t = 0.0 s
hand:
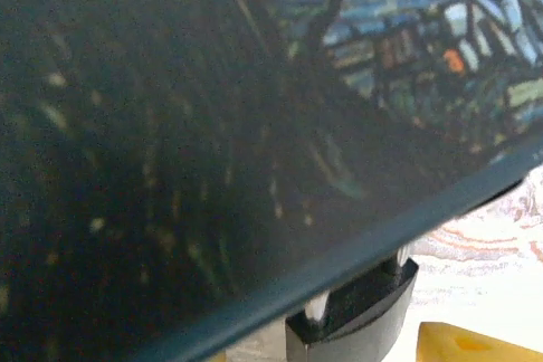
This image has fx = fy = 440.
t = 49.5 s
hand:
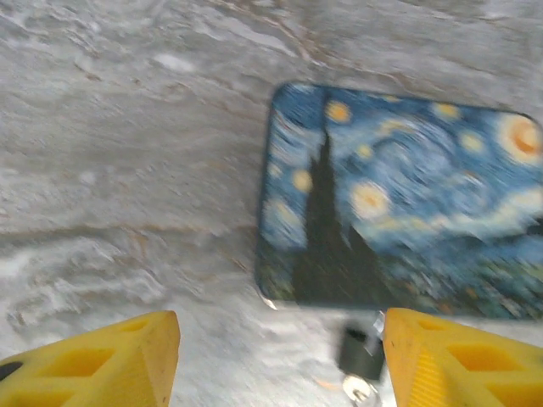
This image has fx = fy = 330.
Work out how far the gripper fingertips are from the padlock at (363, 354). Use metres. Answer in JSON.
{"estimate_m": 0.164}
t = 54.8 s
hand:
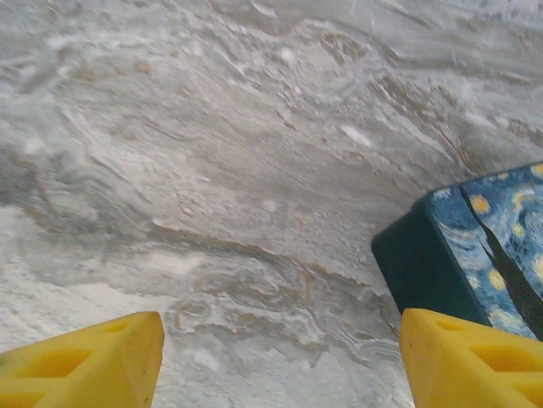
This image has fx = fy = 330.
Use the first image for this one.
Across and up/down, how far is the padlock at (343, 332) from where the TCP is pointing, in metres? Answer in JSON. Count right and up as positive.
{"right_m": 0.005, "up_m": 0.010}
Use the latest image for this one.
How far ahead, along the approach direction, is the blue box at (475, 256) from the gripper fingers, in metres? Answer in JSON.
{"estimate_m": 0.089}
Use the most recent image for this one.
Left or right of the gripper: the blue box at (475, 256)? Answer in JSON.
{"estimate": "right"}
